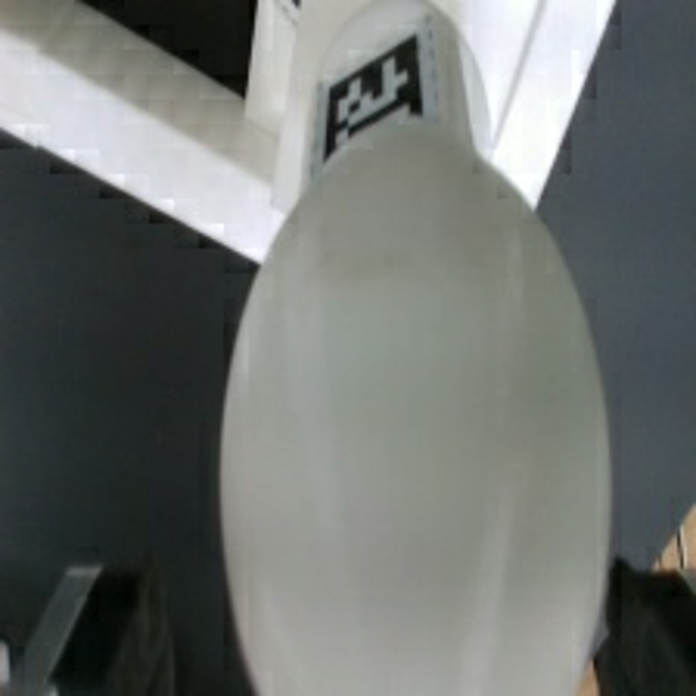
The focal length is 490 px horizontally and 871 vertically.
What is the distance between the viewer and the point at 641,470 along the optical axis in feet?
0.883

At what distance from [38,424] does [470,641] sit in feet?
0.875

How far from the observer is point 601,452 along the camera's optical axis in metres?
0.074

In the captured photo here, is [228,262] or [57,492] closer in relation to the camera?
[228,262]

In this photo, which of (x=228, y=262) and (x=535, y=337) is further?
(x=228, y=262)

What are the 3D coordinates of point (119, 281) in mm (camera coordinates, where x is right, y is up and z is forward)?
(-108, 16, 228)

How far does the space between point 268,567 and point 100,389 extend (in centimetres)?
21.4

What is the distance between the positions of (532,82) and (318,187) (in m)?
0.107

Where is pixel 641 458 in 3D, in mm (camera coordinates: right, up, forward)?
(155, -35, 265)

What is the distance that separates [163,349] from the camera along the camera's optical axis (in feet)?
0.794

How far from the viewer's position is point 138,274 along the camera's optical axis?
22.7cm

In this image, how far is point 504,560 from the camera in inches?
2.66

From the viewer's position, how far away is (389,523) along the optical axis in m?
0.068

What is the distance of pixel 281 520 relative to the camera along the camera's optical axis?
7.2 centimetres

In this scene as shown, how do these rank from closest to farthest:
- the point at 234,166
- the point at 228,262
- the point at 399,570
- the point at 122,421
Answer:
the point at 399,570, the point at 234,166, the point at 228,262, the point at 122,421

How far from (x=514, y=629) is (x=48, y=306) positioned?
0.237m

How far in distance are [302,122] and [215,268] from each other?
10.4 cm

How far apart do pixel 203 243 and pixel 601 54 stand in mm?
169

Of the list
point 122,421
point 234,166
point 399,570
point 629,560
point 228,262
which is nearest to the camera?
point 399,570

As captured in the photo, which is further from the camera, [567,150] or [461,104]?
[567,150]

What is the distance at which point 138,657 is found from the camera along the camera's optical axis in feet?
0.249

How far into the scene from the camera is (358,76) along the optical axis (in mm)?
107

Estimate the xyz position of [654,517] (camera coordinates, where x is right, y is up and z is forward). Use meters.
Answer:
(0.173, -0.056, 0.283)
